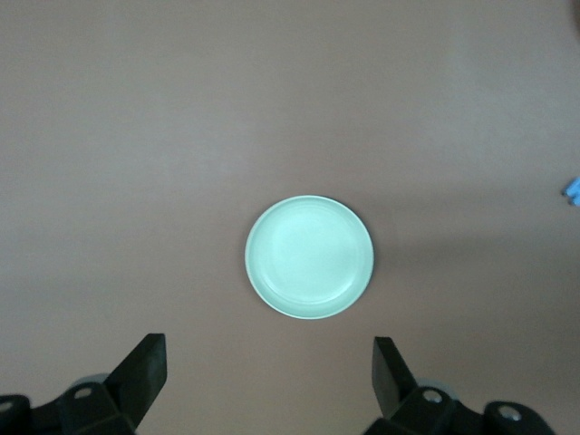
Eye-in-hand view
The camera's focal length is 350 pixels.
Find a mint green plate. Give the pixel, then the depth in cm. If something is missing from the image, reply N/A. Answer: (x=310, y=258), 57.3 cm
What is the depth value of the surface at (x=233, y=44)? Give it in cm. Answer: From where the picture was taken, the surface at (x=233, y=44) is about 53.4 cm away.
